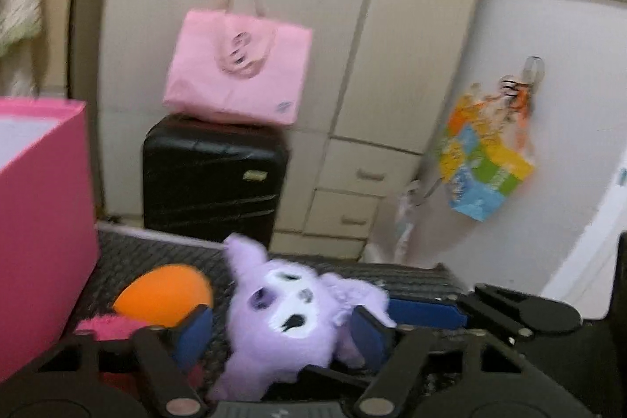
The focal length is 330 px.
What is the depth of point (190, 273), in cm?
17.4
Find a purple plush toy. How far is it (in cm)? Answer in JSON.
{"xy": [289, 315], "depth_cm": 15.8}
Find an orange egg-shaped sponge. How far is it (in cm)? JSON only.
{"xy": [161, 297], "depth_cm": 15.8}
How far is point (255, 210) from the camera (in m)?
0.804
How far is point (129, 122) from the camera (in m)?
0.850
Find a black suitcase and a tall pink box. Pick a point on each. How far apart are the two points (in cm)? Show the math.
Black suitcase: pixel (213, 181), depth: about 74.9 cm
Tall pink box: pixel (4, 271), depth: about 9.9 cm
Difference across the image: about 14.3 cm
Depth difference = 74.9 - 9.9 = 65.0 cm
Straight-line distance = sqrt(difference across the image^2 + depth difference^2) = sqrt(14.3^2 + 65.0^2) = 66.6 cm
